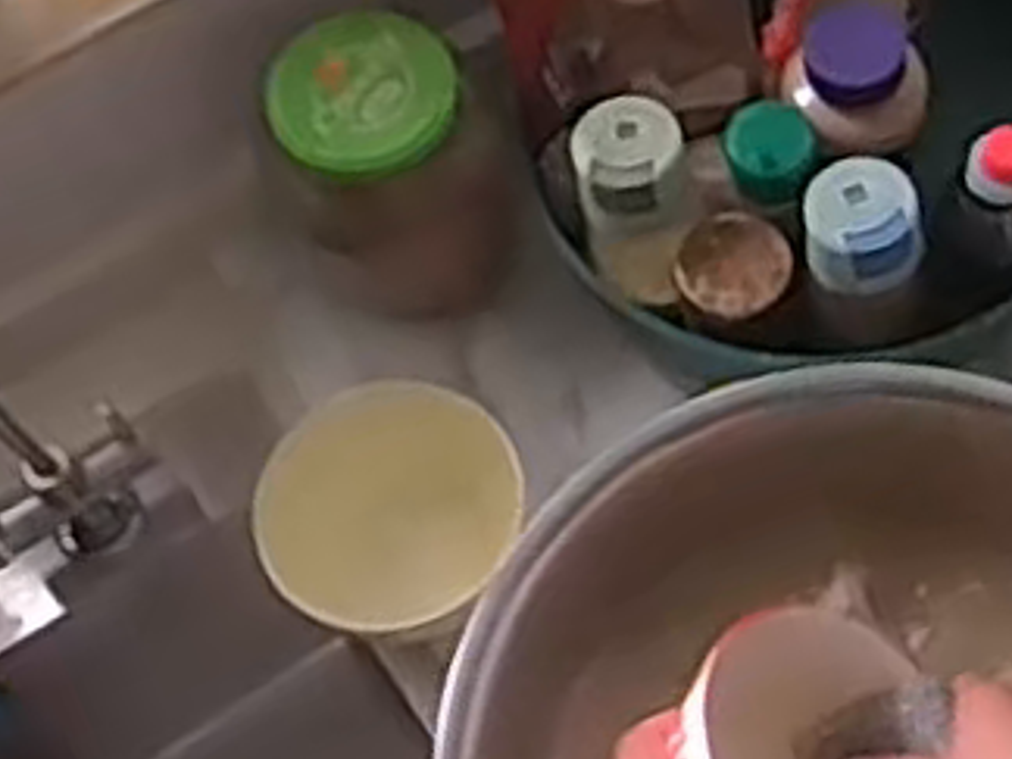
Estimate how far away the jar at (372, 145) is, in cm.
87.0
